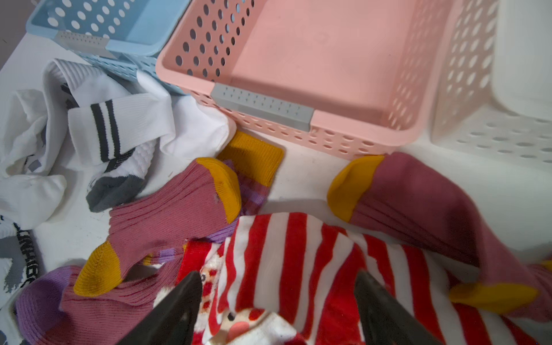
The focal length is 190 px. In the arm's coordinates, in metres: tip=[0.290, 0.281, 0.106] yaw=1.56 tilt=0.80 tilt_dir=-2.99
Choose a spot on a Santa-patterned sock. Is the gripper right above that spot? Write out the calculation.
Santa-patterned sock: pixel (283, 245)
Where the gripper would land: (286, 270)
Offset right in the picture ≈ -0.003 m
Offset up in the picture ≈ 0.015 m
Picture right, in the arm's axes = (cos(yaw), sin(yaw)) = (cos(1.56), sin(1.56)) = (0.011, 1.000)
Picture up, in the arm's axes = (-sin(yaw), cos(yaw)) = (-1.000, 0.011)
Move = offset right × picture right + offset up × picture up = -0.003 × (0.011, 1.000) + 0.015 × (-1.000, 0.011) = (-0.015, -0.003) m
Target = tip + move = (0.290, 0.281) + (-0.015, -0.003) = (0.275, 0.278) m
Length of the move = √((-0.015)² + (-0.003)²) = 0.015 m
Lined up (within 0.02 m)? 0.015 < 0.02, so yes
